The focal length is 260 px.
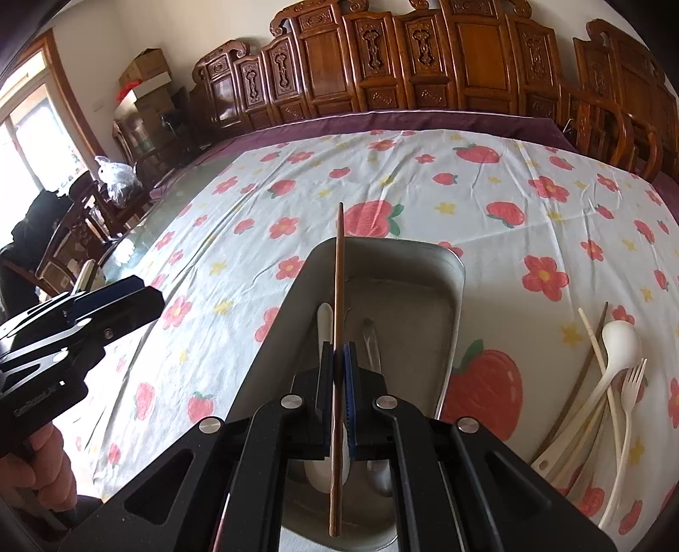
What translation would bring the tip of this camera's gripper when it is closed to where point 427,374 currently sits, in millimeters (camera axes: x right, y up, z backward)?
(66, -30, -53)

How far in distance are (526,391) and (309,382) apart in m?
0.167

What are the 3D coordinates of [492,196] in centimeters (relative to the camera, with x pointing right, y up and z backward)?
(20.1, 11.7, -28.2)

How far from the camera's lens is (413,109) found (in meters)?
0.868

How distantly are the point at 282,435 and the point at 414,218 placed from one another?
276mm

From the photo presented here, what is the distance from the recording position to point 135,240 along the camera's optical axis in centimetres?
53.3

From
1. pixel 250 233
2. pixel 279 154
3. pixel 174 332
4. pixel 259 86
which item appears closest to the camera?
pixel 174 332

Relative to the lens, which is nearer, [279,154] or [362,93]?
[279,154]

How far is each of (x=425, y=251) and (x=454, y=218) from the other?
0.117 meters

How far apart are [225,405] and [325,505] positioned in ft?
0.409

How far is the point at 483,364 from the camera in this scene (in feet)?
0.565

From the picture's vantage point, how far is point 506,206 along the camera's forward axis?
0.868 ft

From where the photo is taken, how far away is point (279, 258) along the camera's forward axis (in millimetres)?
306

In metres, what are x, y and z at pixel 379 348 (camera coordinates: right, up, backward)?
(0.033, -0.050, -0.205)

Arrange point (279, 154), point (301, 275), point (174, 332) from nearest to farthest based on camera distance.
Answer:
point (301, 275) → point (174, 332) → point (279, 154)

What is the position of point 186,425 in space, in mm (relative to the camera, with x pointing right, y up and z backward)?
(-148, -136, -198)

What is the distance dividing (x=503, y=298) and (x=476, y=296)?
0.026 metres

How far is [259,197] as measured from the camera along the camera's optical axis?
0.421 meters

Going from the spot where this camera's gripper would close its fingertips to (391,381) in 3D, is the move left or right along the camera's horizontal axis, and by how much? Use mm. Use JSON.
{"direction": "right", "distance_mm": 39}

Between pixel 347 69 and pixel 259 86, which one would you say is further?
pixel 259 86

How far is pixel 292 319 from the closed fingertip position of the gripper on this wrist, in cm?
7.9

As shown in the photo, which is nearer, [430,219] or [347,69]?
[430,219]

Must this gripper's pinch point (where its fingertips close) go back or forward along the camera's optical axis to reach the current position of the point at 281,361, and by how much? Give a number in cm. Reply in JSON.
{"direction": "forward", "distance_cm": 6.1}

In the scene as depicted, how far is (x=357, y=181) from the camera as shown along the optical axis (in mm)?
370

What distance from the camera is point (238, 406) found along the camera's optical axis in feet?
0.489

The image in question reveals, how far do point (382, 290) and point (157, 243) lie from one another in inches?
19.18

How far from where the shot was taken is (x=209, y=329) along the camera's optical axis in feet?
0.874
